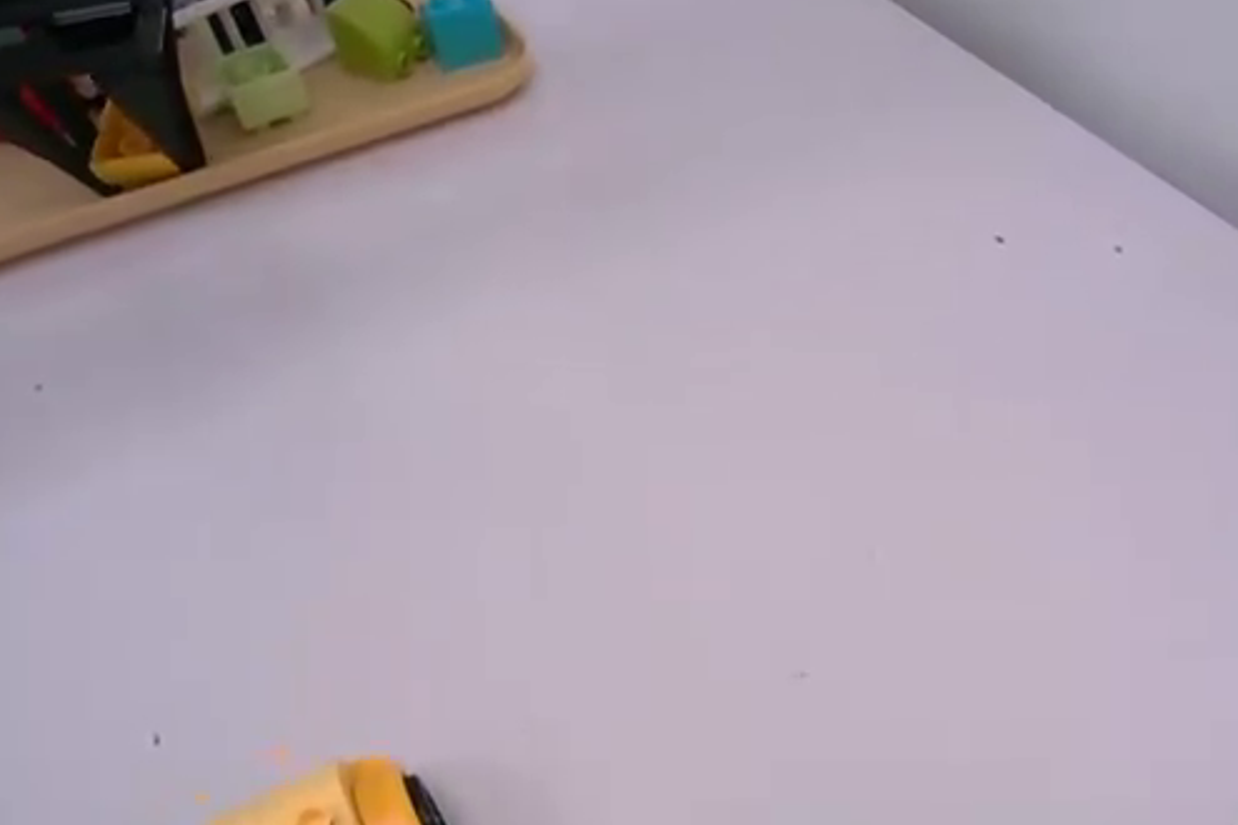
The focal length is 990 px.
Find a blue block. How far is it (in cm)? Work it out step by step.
Position in the image: (458, 23)
Edges: (427, 35), (499, 17)
Apparent span = √((499 − 427)² + (35 − 17)²) = 74 px
True span ≈ 3.6 cm
Depth = focal length × true span / apparent span = 990 × 3.6 / 74 = 48.2 cm
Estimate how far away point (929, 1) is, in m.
0.535
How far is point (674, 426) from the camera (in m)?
0.344
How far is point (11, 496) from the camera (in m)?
0.329
